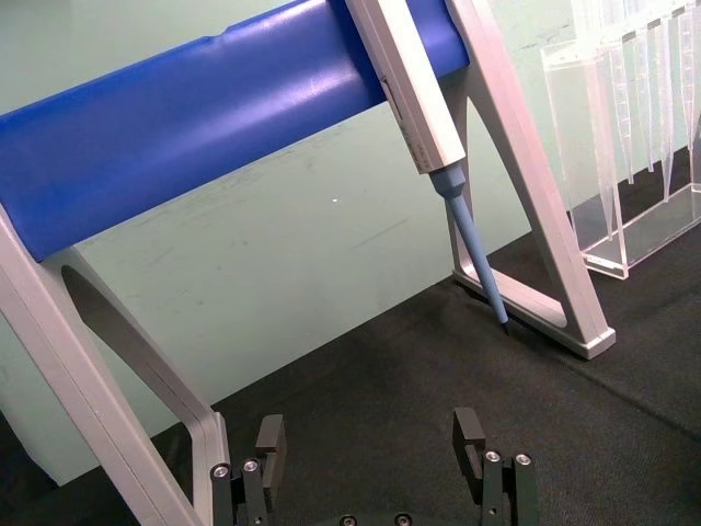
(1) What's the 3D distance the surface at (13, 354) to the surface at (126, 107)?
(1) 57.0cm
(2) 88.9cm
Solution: (1)
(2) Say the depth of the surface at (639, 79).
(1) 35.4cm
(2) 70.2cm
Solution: (1)
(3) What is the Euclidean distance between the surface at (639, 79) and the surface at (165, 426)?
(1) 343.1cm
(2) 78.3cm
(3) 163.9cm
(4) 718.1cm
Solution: (2)
